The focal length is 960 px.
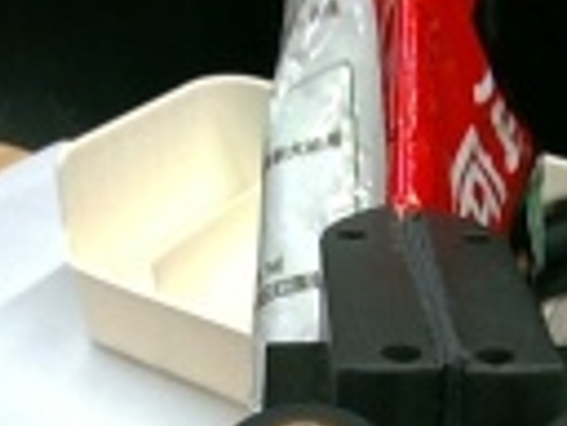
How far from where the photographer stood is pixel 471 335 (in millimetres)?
86

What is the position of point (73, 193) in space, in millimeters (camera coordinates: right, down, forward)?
(-94, -8, 446)

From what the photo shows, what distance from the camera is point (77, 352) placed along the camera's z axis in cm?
46.3

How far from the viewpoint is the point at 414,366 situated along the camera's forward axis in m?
0.082

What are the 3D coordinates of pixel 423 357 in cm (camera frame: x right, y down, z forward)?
(1.2, 1.3, 8.3)

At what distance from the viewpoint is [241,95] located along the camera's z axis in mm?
513

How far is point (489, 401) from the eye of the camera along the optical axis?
0.080 metres

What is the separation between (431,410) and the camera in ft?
0.270

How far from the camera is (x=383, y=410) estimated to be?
0.083 metres

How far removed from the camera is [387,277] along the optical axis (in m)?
0.101

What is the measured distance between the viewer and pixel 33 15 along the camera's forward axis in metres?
1.572
